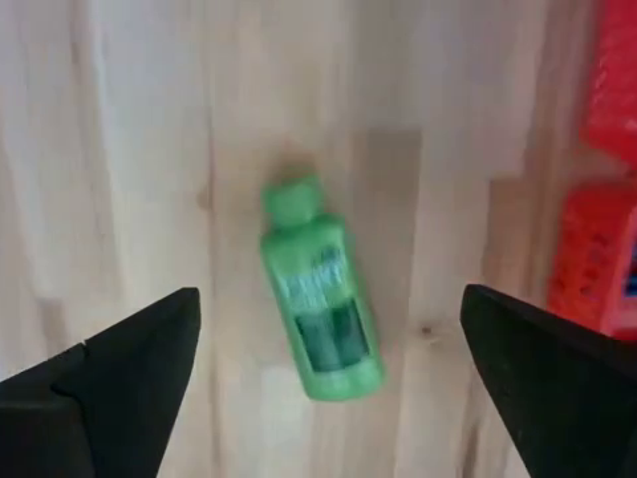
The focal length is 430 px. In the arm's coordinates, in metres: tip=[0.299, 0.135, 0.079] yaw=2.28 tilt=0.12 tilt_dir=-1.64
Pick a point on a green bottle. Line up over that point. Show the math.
Green bottle: pixel (323, 312)
Spot straight below the gripper: (342, 245)
Gap right in the picture: about -0.007 m
Gap up in the picture: about -0.028 m
Picture right, in the arm's axes = (cos(yaw), sin(yaw)) = (cos(2.28), sin(2.28)) = (-0.651, 0.759)
Picture up, in the arm's axes = (-sin(yaw), cos(yaw)) = (-0.759, -0.651)
Move = gap right * picture right + gap up * picture up = -0.007 * (-0.651, 0.759) + (-0.028) * (-0.759, -0.651) = (0.026, 0.013) m
Target = tip + move = (0.299, 0.135) + (0.026, 0.013) = (0.325, 0.148) m
Distance to move = sqrt(0.026^2 + 0.013^2) = 0.029 m
Lined up to begin with (within 0.02 m)? 0.029 >= 0.02, so no
